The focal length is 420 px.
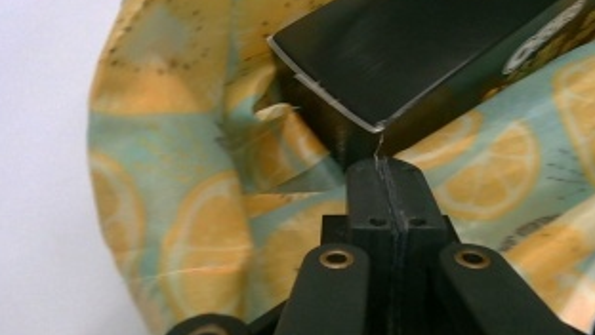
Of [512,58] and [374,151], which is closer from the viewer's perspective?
[374,151]

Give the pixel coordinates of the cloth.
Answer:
(172, 208)

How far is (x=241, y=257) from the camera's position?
0.286ft

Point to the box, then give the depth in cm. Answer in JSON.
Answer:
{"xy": [447, 37], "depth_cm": 12.0}

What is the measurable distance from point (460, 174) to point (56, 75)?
194mm

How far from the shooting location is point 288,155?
125 millimetres

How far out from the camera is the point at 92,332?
0.462ft

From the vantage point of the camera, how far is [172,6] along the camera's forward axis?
4.51 inches

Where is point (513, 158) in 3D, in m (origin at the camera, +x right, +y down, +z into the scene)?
(0.063, -0.003, 0.115)

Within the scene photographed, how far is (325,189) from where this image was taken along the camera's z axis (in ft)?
0.360

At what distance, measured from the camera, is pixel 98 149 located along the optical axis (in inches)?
4.11

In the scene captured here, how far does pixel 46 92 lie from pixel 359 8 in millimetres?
156

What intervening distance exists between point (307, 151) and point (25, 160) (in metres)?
0.132

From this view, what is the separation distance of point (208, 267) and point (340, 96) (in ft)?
0.185

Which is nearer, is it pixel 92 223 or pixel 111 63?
pixel 111 63

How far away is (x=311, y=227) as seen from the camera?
3.81 inches

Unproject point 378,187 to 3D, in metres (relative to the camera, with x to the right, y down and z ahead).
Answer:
(0.018, 0.004, 0.090)

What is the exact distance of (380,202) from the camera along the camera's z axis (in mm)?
85

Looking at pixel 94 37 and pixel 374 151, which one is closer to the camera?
pixel 374 151
